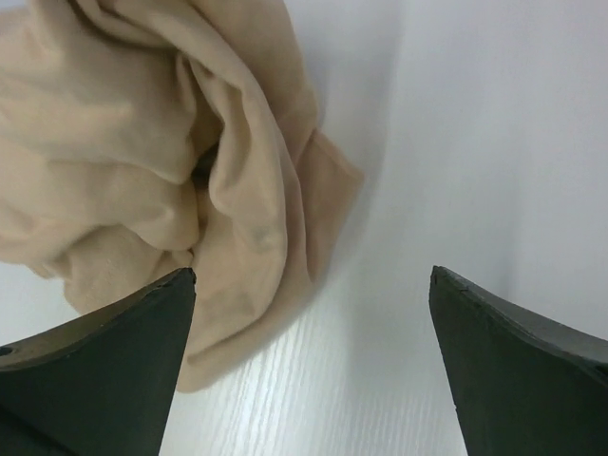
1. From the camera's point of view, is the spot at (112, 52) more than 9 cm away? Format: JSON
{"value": true}
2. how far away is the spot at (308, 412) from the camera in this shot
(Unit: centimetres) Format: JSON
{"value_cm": 23}
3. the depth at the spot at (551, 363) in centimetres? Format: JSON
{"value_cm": 7}
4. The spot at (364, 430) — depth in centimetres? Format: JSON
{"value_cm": 22}
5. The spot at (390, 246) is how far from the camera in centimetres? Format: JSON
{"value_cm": 24}
